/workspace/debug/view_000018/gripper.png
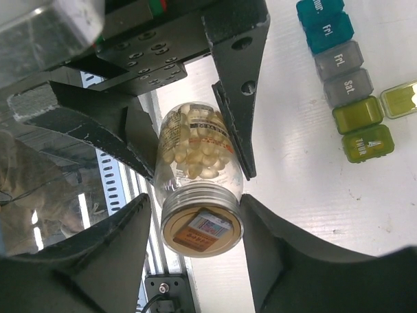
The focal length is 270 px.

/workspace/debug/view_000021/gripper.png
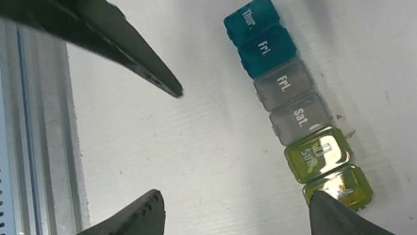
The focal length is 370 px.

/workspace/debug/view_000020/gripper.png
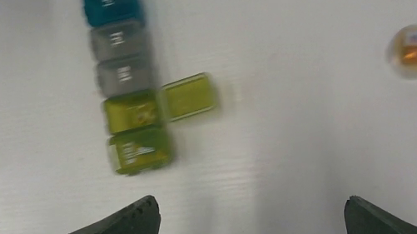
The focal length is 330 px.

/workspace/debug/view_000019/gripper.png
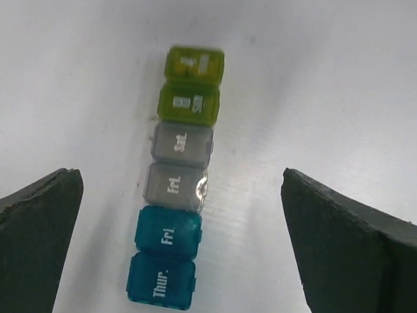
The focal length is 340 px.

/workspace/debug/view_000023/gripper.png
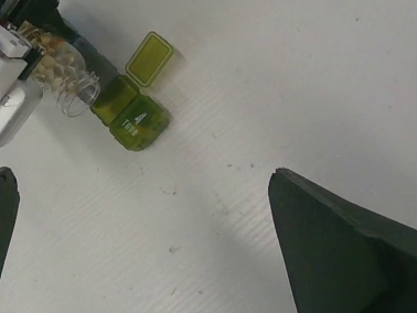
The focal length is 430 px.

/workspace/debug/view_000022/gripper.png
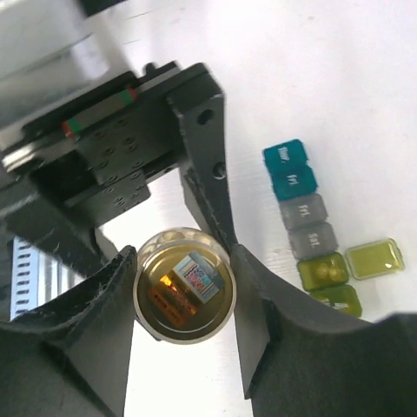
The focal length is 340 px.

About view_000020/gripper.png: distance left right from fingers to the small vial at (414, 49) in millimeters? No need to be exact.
123 mm right
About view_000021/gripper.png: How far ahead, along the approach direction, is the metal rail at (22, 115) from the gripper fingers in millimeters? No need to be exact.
approximately 185 mm
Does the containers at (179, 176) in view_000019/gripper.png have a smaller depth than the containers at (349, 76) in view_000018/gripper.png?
yes
